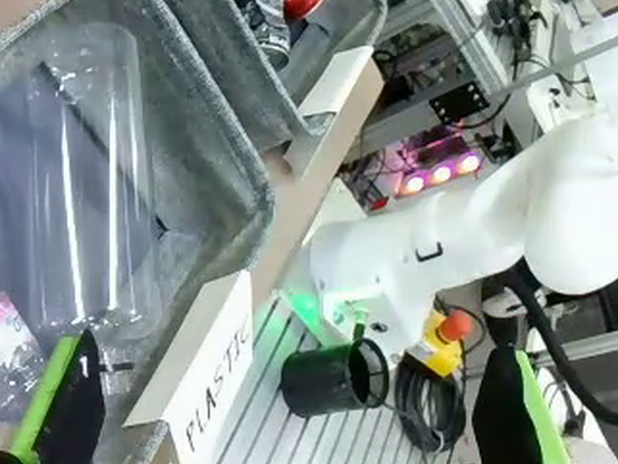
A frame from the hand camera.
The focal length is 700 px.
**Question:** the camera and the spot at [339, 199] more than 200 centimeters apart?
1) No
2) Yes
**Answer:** 1

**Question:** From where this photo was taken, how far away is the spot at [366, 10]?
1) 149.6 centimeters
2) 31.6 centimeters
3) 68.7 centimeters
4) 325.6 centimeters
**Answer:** 3

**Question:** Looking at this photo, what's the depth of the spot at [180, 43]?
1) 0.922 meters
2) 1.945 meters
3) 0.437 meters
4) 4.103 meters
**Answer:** 3

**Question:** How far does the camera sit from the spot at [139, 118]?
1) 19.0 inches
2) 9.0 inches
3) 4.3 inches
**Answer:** 1

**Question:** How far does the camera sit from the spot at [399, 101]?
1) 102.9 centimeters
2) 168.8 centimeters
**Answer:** 2

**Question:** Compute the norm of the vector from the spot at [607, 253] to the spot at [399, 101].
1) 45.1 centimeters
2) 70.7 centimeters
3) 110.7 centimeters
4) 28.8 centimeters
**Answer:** 3

